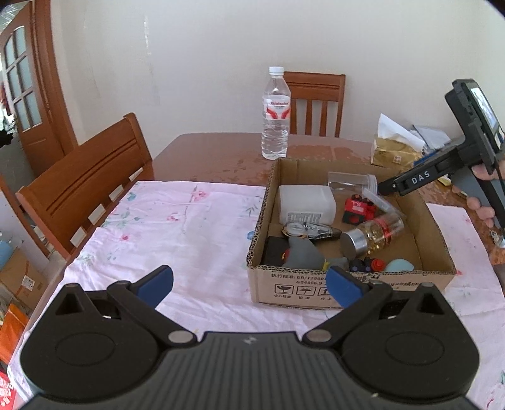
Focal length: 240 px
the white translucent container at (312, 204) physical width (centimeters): 8.3
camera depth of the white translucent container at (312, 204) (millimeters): 334
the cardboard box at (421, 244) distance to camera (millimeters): 283
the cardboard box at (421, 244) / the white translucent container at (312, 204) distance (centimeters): 18.5
